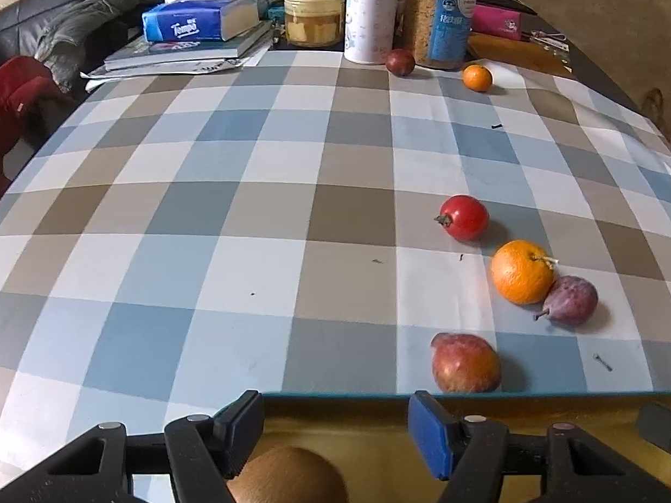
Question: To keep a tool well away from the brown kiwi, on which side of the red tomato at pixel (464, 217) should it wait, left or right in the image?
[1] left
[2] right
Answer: [2] right

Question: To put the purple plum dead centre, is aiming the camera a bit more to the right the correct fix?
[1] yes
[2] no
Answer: [1] yes

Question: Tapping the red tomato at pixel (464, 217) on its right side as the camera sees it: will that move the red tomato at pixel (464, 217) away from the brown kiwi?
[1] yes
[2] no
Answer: [2] no

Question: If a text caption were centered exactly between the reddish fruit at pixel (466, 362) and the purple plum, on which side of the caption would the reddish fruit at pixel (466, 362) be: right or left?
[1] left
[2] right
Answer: [1] left

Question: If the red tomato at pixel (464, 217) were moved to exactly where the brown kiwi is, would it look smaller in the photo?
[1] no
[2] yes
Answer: [1] no

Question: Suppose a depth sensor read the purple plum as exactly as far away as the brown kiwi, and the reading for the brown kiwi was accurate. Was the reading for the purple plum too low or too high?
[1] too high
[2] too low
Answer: [2] too low

